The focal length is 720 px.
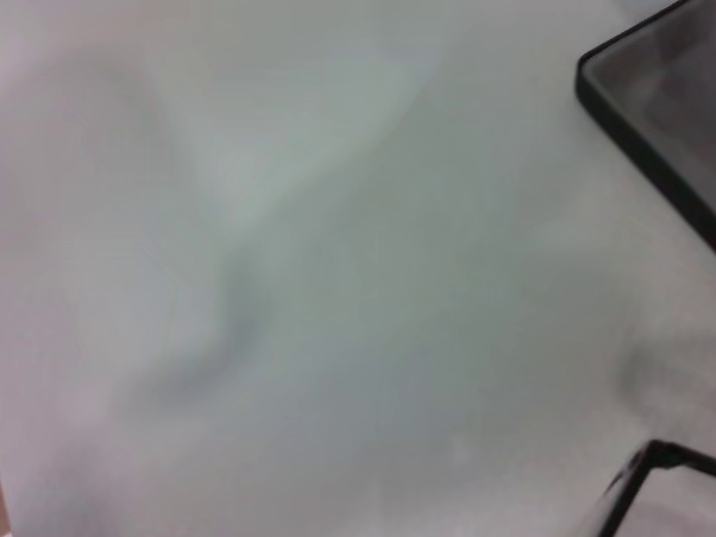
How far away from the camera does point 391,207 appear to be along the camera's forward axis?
276 mm

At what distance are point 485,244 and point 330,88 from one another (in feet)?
0.311

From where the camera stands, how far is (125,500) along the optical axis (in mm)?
253

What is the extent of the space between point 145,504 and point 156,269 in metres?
0.088

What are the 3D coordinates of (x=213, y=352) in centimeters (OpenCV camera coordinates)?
(-5.3, 3.1, 26.8)

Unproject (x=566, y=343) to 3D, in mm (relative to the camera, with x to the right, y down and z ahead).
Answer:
(72, 26, 248)

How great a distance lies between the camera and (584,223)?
263 mm

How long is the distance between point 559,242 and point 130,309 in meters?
0.164

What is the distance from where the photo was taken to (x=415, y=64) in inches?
11.71

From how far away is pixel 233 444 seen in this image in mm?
254

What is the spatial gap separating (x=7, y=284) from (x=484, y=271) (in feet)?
0.617

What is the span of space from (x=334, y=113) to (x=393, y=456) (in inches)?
5.48

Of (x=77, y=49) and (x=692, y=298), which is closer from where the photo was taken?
(x=692, y=298)

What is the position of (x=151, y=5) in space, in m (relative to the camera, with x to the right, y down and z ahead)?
(-0.094, -0.120, 0.333)

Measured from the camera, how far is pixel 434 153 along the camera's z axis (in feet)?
0.925

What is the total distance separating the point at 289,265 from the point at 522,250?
87 millimetres

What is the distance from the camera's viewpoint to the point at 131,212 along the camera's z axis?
0.296 m

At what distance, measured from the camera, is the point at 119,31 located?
330mm

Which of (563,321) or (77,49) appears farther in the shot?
(77,49)

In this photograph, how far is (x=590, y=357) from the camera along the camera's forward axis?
0.245 m
